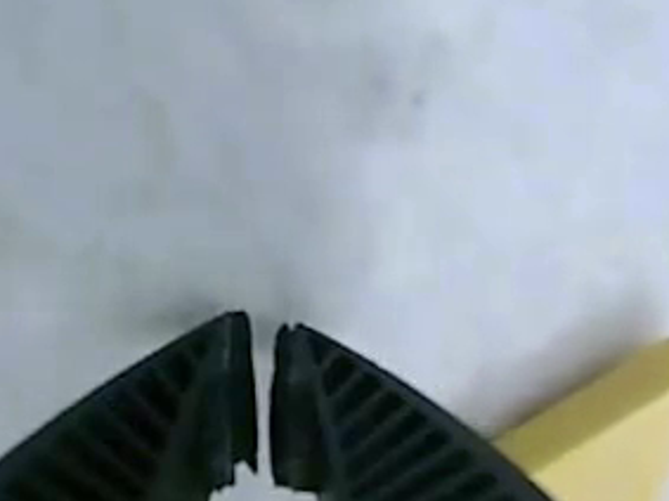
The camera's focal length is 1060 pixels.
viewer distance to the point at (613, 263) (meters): 0.119
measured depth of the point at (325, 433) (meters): 0.104
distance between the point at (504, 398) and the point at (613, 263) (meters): 0.021
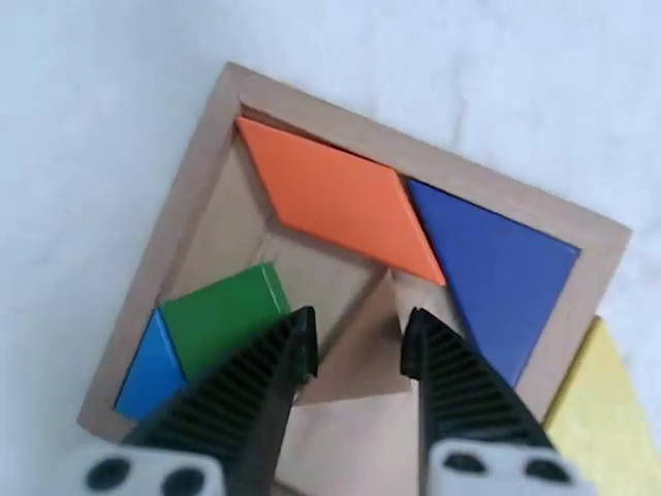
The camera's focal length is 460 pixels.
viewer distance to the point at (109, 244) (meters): 0.152
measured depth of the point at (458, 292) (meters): 0.130
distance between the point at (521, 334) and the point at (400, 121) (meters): 0.068
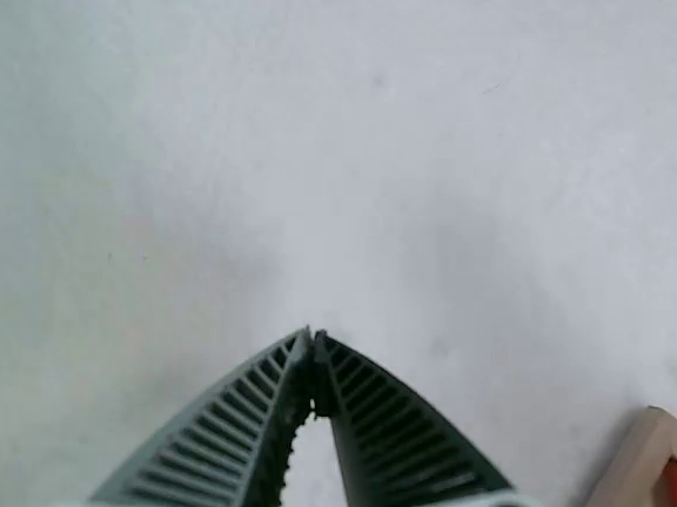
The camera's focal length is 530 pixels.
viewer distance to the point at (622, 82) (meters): 0.174
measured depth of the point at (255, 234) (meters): 0.156
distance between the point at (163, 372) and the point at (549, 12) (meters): 0.165
